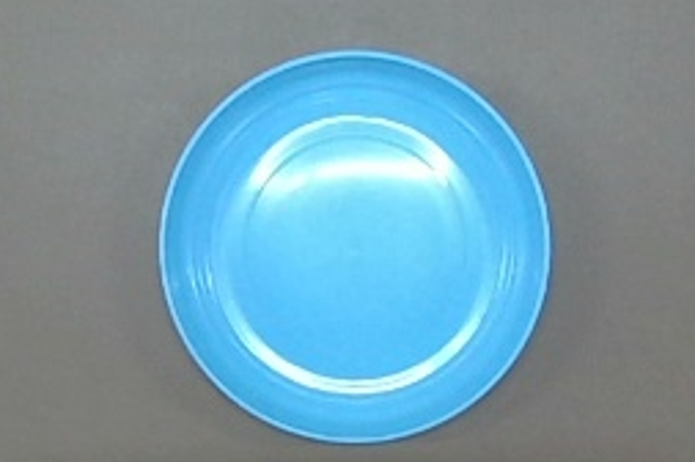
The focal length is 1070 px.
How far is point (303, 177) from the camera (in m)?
0.55
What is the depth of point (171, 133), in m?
0.56
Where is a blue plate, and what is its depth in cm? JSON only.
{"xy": [352, 218], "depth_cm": 55.5}
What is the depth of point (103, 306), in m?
0.57
